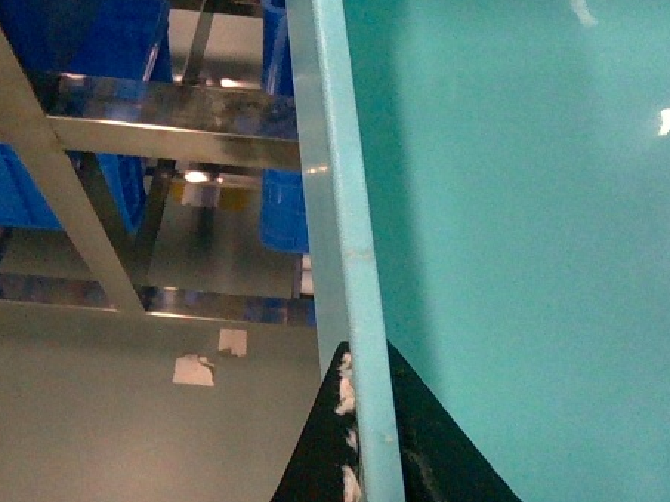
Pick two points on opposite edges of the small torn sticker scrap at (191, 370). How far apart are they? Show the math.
Actual span ~ 5.8 cm
Endpoints: (175, 370), (212, 370)
Span in the image = 212 - 175 = 37 px
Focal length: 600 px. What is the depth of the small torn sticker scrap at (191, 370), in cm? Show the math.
Distance = focal length * actual span / span in the image = 600 * 5.8 / 37 = 94.1 cm
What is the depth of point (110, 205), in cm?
54.6
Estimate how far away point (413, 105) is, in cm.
18.1
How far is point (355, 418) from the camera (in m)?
0.07
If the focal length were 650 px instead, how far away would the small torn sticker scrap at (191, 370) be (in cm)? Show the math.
Distance = focal length * actual span / span in the image = 650 * 5.8 / 37 = 101.9 cm
